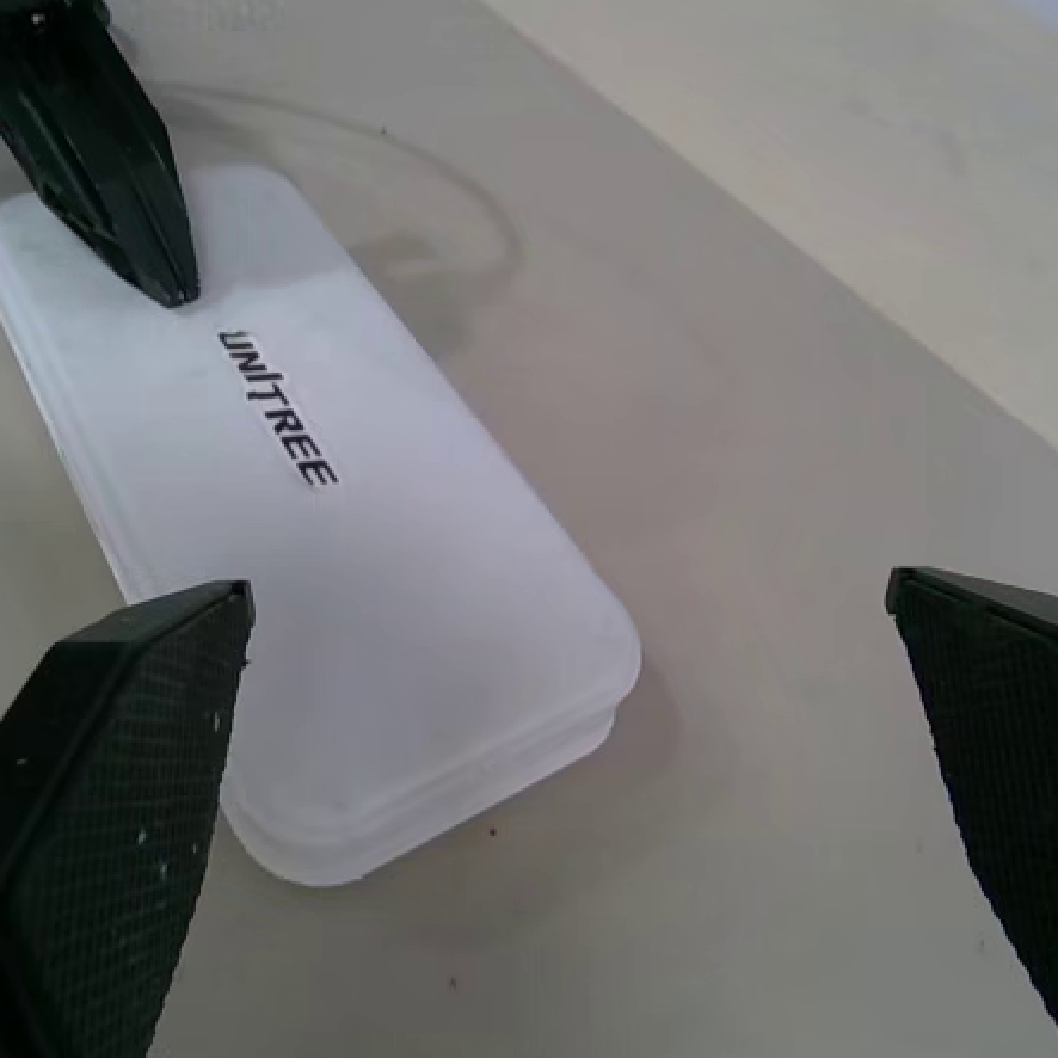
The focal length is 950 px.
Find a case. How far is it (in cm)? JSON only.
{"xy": [347, 552], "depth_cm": 18.1}
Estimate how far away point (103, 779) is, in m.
0.066
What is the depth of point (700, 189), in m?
0.341
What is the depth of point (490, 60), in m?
0.370
